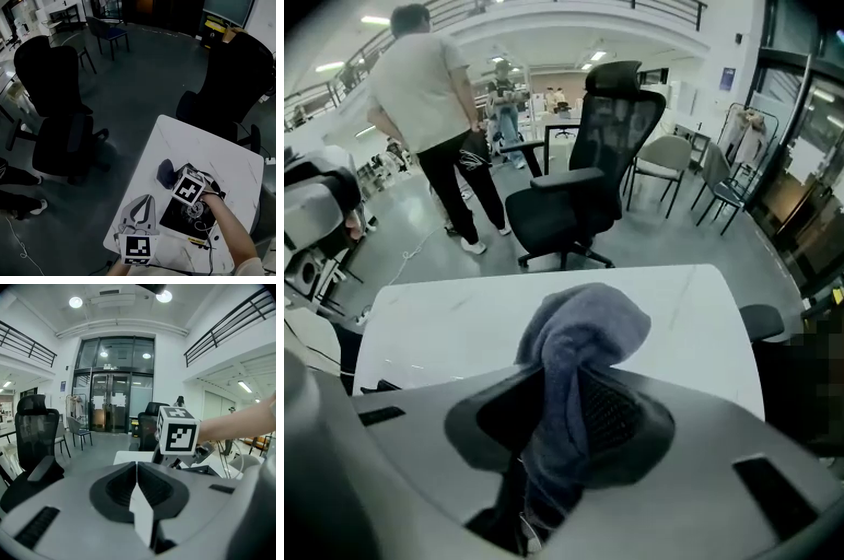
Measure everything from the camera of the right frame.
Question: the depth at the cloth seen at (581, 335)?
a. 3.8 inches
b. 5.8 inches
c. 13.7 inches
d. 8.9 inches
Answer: a. 3.8 inches

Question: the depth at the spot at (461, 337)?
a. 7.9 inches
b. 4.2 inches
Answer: a. 7.9 inches

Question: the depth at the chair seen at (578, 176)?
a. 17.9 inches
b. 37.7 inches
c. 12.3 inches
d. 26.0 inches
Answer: a. 17.9 inches

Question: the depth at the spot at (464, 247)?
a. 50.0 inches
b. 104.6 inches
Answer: a. 50.0 inches

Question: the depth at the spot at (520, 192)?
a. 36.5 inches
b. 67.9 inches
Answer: a. 36.5 inches

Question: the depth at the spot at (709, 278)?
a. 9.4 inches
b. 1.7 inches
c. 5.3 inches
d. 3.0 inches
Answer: a. 9.4 inches

